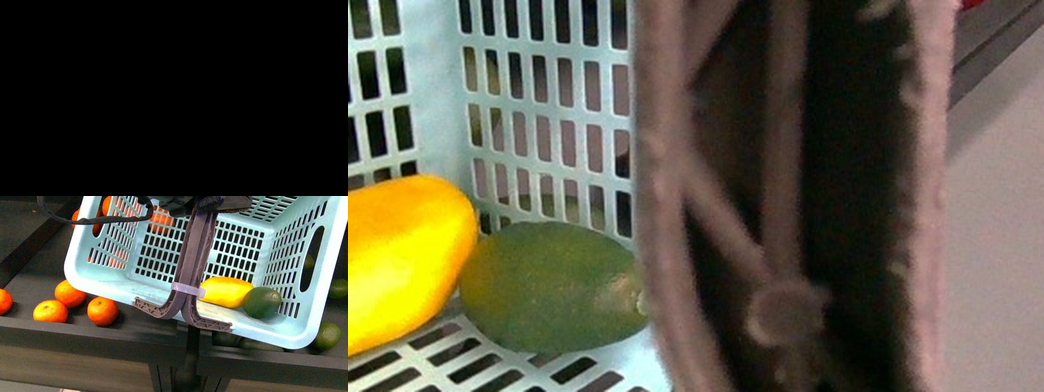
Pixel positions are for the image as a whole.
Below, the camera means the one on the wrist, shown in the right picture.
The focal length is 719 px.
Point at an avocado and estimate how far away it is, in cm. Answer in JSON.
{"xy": [555, 287], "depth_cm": 28.7}
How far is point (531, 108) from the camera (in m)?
0.311
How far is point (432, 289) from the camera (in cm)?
29.5
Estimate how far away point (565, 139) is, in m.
0.304
